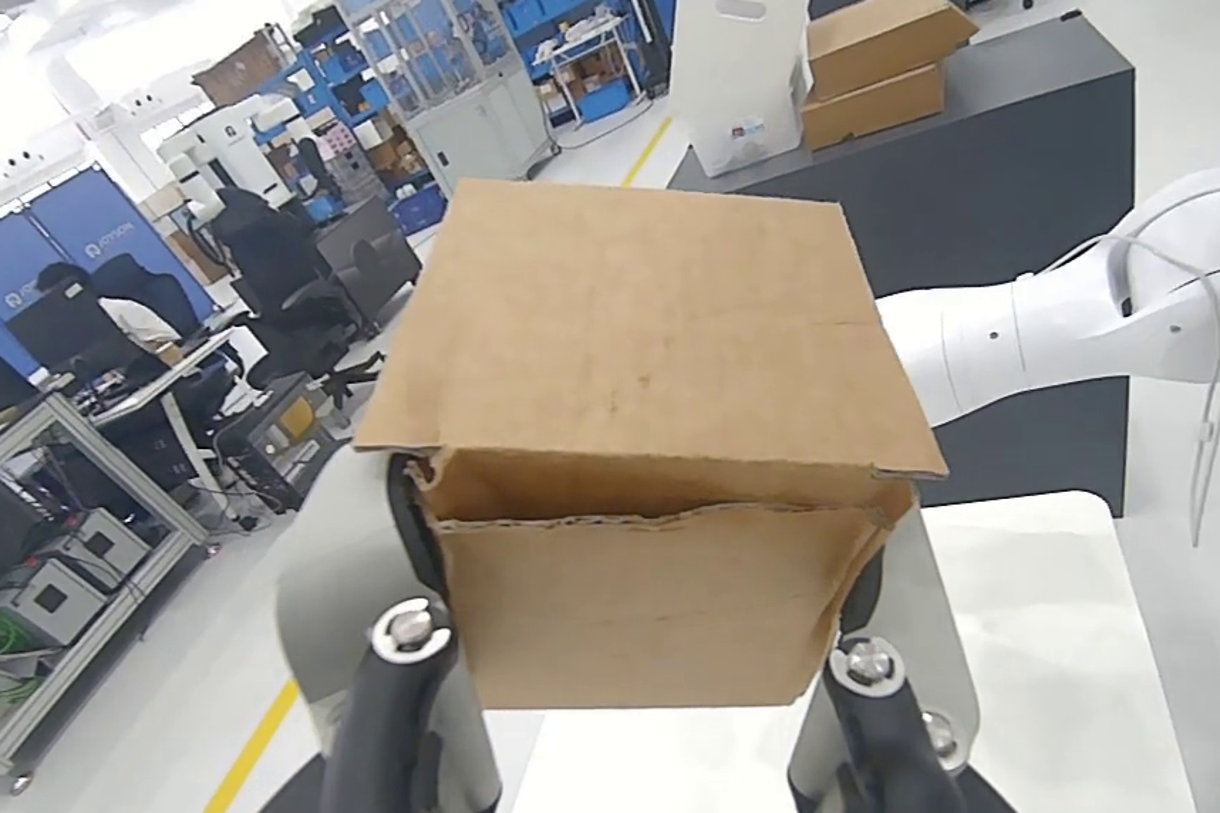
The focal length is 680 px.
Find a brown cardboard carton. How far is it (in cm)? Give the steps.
Location: (868, 41)
Edges: (811, 61), (958, 9)
Size in the image = sqrt((958 - 811)**2 + (61 - 9)**2) = 156 px
True size ~ 21.4 cm
Distance = focal length * true size / size in the image = 680 * 21.4 / 156 = 93.3 cm
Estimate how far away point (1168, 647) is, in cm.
120.8
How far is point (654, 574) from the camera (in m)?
0.109
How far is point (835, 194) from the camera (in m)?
1.087
